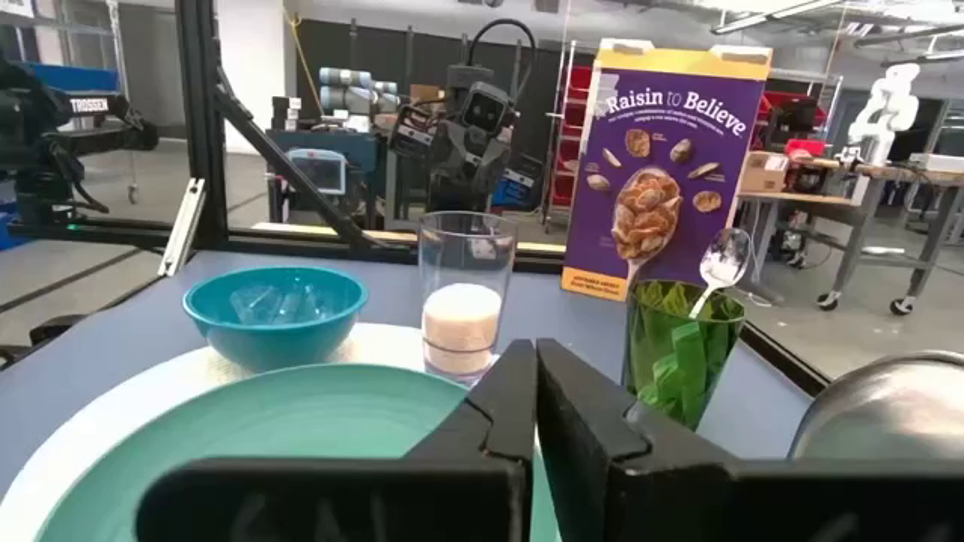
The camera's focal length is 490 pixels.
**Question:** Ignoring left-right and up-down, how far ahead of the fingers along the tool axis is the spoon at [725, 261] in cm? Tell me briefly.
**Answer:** Something like 27.6 centimetres.

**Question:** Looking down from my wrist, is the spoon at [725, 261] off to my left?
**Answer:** No

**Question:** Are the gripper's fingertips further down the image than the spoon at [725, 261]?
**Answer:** Yes.

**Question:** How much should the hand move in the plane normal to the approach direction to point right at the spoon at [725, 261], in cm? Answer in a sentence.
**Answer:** It's 18.4 centimetres to the right and 7.3 centimetres down in the gripper's frame.

